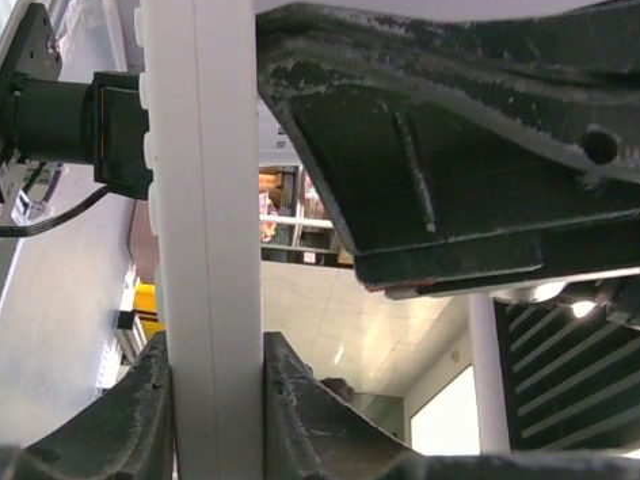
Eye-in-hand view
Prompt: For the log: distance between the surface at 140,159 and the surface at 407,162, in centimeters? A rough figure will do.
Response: 30

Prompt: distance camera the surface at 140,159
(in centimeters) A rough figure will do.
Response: 40

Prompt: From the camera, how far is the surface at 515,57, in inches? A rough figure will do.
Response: 6

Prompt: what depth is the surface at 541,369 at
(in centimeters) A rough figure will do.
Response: 394

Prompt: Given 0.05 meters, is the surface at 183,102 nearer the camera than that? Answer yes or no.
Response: no

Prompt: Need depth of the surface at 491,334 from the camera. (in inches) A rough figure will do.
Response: 179

